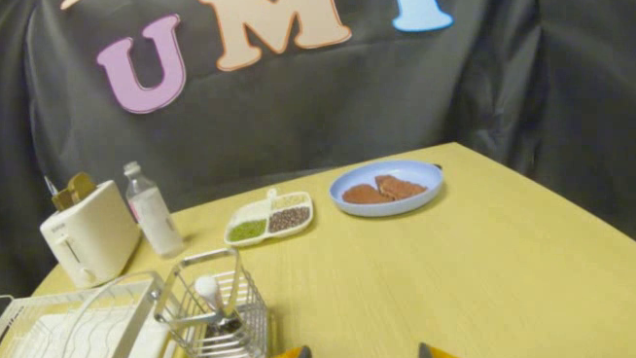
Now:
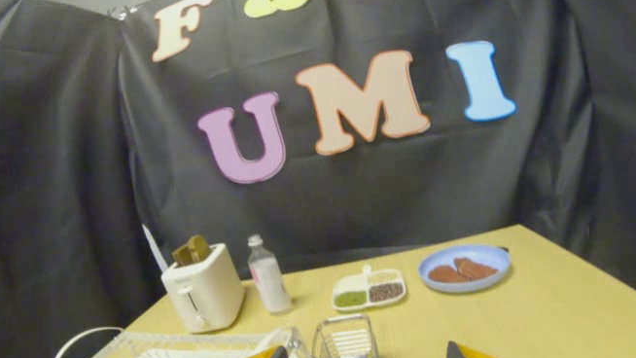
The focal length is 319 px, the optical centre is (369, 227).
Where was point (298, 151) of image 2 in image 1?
[198, 70]
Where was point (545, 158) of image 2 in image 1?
[485, 74]
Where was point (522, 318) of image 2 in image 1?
[460, 249]
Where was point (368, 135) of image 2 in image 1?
[278, 47]
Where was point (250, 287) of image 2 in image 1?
[141, 228]
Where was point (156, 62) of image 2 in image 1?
[63, 10]
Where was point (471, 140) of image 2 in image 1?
[399, 52]
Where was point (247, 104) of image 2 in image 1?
[147, 30]
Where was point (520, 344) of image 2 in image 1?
[460, 285]
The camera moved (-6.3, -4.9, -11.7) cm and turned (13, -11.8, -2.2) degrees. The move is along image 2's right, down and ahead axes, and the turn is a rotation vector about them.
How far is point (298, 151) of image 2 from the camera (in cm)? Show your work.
In image 1: (198, 70)
Lens distortion: too large to triangulate
Estimated depth ≈ 93.9 cm
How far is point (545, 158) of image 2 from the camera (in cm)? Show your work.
In image 1: (485, 74)
Lens distortion: too large to triangulate
Estimated depth ≈ 88.1 cm
